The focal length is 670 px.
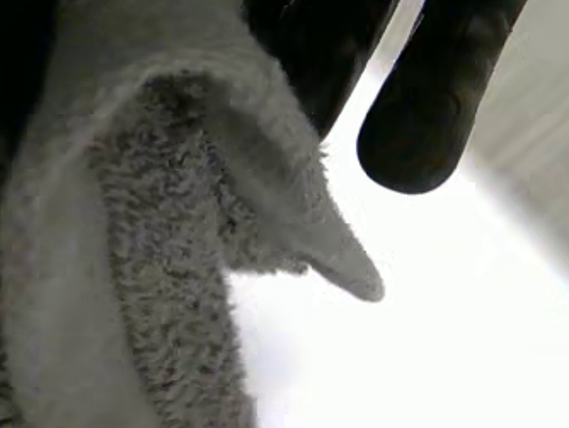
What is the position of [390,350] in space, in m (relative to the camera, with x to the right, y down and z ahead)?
(0.044, 0.057, 0.294)

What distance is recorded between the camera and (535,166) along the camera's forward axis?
542 mm

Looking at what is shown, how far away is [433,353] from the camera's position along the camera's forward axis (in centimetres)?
31.3

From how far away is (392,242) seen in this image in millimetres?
366

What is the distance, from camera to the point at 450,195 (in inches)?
18.38

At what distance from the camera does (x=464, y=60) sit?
115 mm

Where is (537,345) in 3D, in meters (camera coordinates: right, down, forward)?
(0.135, 0.071, 0.384)

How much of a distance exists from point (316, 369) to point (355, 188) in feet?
0.50

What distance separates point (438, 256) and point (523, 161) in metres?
0.20

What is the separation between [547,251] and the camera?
0.51 metres

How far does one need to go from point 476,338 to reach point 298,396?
143 millimetres

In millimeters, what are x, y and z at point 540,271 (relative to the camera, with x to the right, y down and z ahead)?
(167, 38, 467)

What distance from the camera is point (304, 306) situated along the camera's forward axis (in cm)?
27.5

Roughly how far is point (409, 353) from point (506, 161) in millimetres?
299

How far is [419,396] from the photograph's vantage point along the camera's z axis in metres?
0.28

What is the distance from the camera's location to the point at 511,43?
54.7cm
